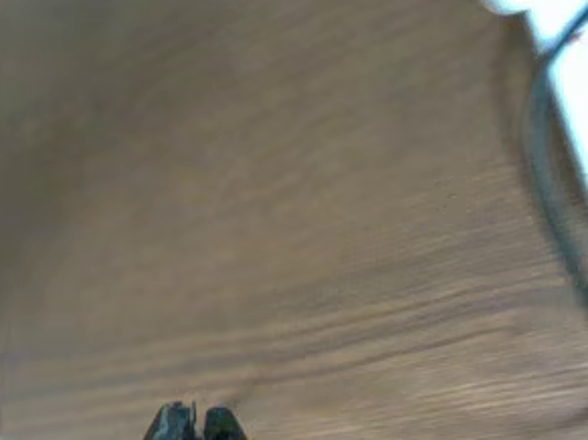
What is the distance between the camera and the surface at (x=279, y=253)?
Its depth is about 0.333 metres.
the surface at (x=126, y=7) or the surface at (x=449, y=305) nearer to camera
The surface at (x=449, y=305) is nearer the lens.
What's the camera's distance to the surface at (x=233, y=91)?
Looks like 0.348 metres.
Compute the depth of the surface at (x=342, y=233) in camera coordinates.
Around 0.324 metres.
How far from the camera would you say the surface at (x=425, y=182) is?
The camera is 0.313 metres from the surface at (x=425, y=182).
